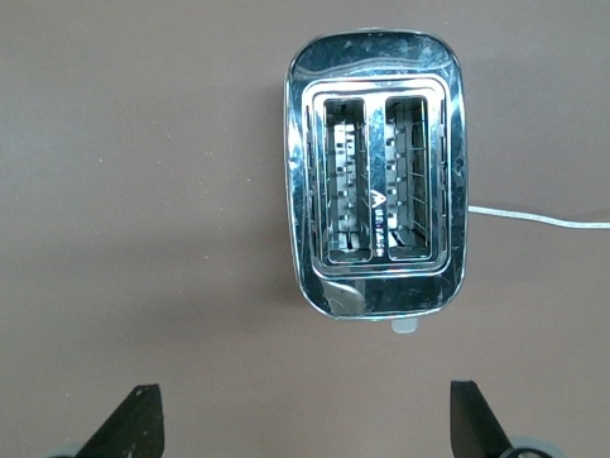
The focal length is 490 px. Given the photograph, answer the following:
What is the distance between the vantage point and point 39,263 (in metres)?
0.633

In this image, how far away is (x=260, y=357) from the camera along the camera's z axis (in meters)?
0.635

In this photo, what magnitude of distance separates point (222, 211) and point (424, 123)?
29.2 cm

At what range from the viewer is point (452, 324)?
61.1 cm

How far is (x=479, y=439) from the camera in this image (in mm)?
117

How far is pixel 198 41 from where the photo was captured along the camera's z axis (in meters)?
0.581

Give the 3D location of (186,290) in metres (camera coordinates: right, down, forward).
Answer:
(-0.148, 0.077, 0.627)

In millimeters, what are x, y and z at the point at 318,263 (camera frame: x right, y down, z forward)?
(13, 30, 430)

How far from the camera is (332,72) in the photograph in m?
0.400

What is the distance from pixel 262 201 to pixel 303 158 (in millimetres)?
198

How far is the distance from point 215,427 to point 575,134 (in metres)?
0.585

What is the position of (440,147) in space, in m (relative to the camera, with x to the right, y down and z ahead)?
(0.117, -0.070, 0.414)

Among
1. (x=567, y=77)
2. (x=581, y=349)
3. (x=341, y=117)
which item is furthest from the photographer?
(x=581, y=349)

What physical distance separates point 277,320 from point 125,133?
0.968 ft

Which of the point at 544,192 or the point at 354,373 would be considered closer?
the point at 544,192

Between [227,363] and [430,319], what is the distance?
264 millimetres

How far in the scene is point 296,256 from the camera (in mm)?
435

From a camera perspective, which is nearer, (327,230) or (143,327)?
(327,230)

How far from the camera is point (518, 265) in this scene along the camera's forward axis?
0.595 metres

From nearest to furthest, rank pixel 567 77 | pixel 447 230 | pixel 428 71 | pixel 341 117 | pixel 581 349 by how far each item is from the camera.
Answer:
pixel 428 71 < pixel 447 230 < pixel 341 117 < pixel 567 77 < pixel 581 349

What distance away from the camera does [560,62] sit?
1.820ft

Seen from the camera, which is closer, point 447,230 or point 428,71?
point 428,71

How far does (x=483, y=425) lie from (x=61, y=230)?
0.612m
